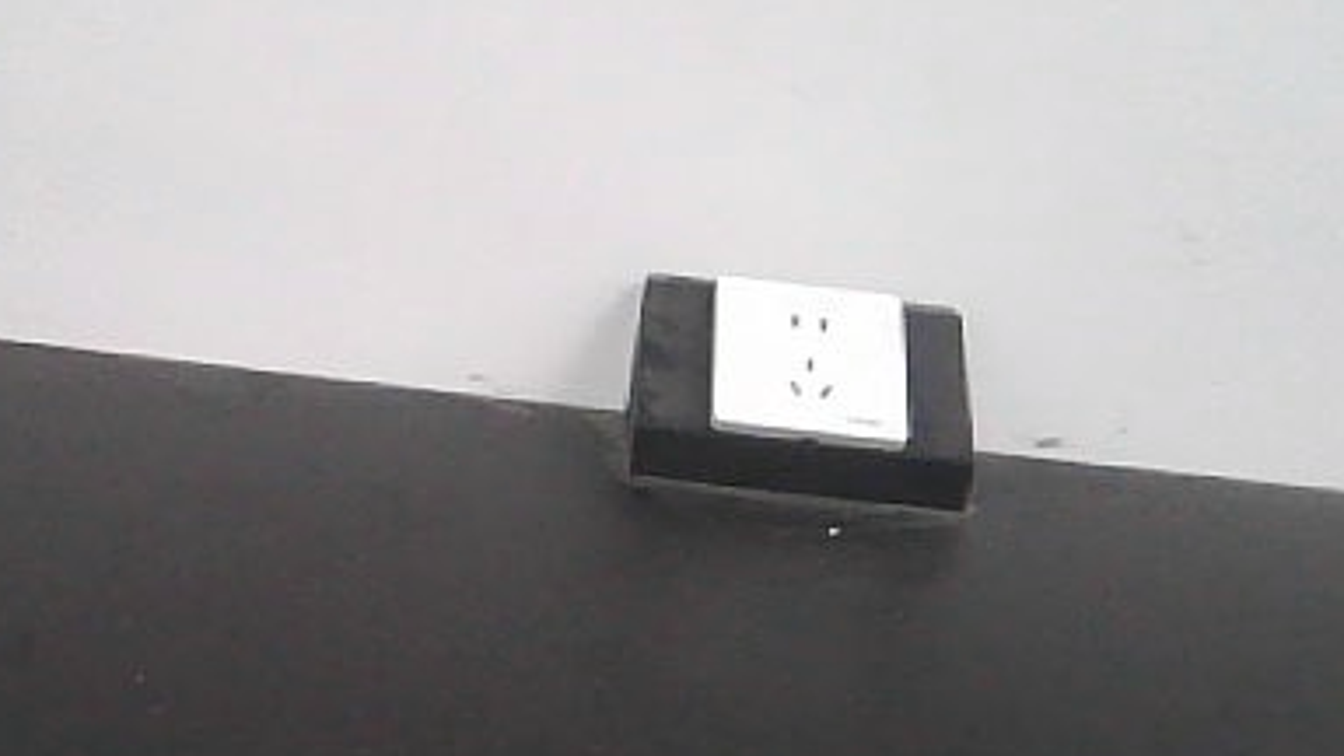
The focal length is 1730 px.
(1) what is distance of the wall socket at (806, 362) to the camera
(in mm)
Solution: 754 millimetres
(2) Looking at the picture, what's the actual width of the wall socket at (806, 362) (mm)?
Solution: 86 millimetres
